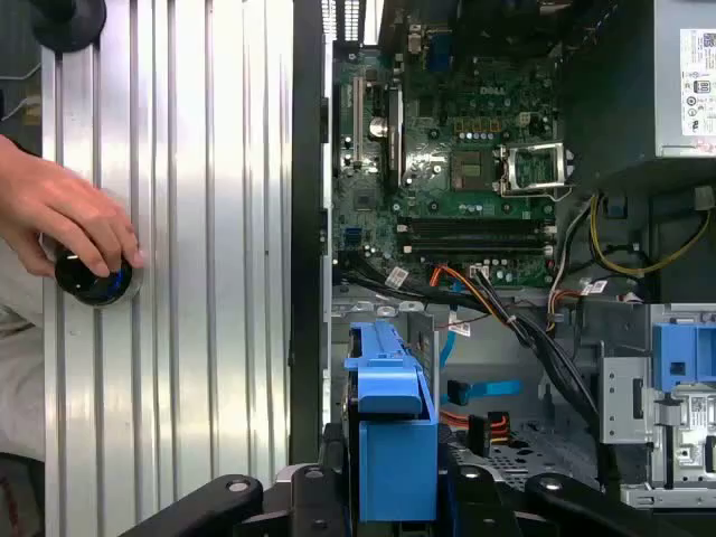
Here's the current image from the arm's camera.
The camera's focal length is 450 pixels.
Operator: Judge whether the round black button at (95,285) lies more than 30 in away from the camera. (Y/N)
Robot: N
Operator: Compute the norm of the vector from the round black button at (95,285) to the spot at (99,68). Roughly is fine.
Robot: 9 in
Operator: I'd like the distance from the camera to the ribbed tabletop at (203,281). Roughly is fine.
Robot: 19 in
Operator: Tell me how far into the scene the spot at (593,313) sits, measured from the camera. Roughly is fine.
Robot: 15 in
